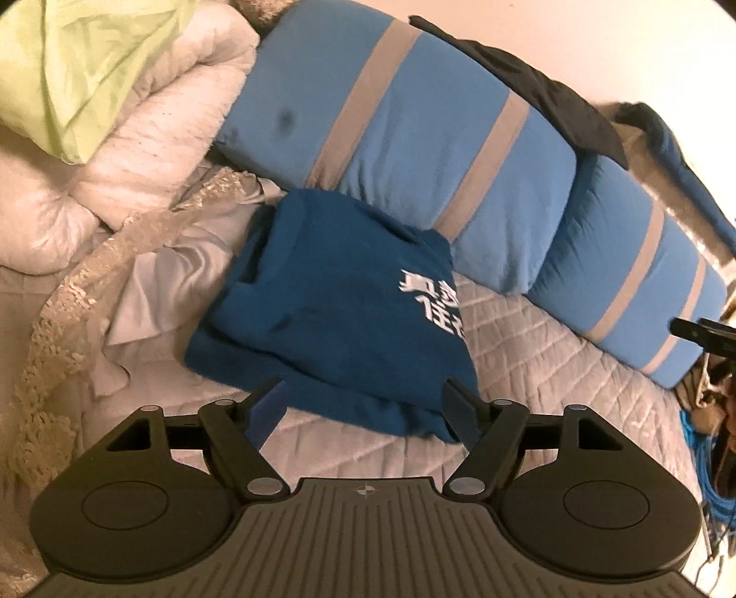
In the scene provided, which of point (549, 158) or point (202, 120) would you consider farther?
point (549, 158)

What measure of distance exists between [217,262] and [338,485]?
1.060 feet

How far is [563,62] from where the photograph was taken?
56.9cm

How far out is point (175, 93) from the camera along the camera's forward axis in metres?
0.29

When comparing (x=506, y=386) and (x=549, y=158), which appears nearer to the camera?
(x=506, y=386)

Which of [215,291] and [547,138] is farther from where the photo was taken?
[547,138]

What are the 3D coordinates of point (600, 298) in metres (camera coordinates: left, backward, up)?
(-0.444, -0.538, 0.017)

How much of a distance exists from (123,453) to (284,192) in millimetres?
477

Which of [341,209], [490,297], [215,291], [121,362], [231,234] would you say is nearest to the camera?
[121,362]

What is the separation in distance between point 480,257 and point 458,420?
45.4 centimetres

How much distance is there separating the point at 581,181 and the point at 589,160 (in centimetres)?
4.6

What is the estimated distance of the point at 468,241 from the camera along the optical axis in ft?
1.69

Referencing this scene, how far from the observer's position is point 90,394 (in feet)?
0.63

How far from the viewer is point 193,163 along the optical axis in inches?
14.03

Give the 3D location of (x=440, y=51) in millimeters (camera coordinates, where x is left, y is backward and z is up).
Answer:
(-112, -396, 379)

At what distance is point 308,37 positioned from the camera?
36.8 cm

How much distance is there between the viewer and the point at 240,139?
417 mm

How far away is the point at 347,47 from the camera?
0.38m

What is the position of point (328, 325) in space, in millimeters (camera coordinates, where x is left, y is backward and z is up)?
(28, -259, -14)

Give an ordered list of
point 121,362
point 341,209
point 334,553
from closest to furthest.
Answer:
point 334,553, point 121,362, point 341,209

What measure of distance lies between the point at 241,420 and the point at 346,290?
216mm

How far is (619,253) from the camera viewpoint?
19.68 inches

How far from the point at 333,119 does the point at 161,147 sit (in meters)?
0.23
